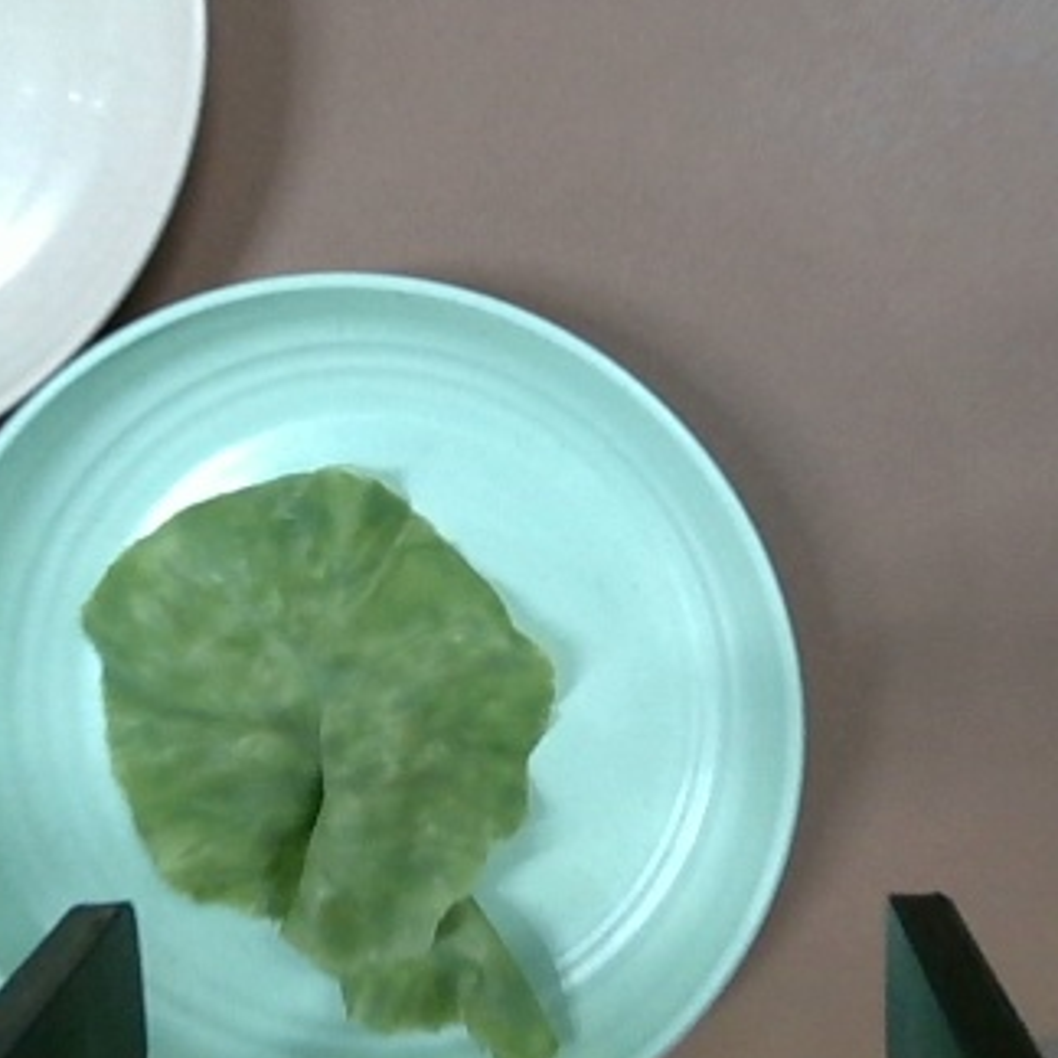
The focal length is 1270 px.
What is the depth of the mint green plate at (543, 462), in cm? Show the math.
Real span: about 19.4 cm
Opposite edges: (11, 419), (694, 1016)
Span in the image = sqrt((694 - 11)^2 + (1016 - 419)^2) = 907 px
Distance = focal length * real span / span in the image = 1270 * 19.4 / 907 = 27.2 cm
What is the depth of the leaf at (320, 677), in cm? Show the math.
Real span: about 11.1 cm
Opposite edges: (320, 471), (320, 961)
Span in the image = 961 - 471 = 490 px
Distance = focal length * real span / span in the image = 1270 * 11.1 / 490 = 28.8 cm
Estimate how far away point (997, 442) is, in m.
0.291
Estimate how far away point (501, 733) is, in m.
0.283
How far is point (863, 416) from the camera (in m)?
0.292
